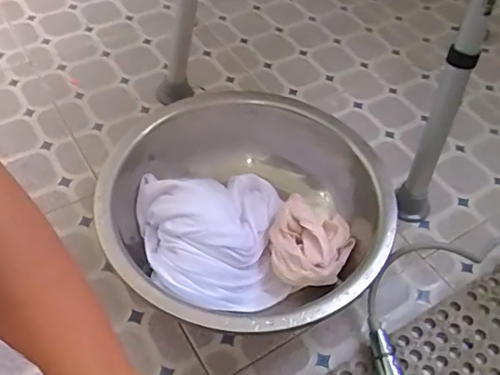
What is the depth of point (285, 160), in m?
0.56
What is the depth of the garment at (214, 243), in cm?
59.5
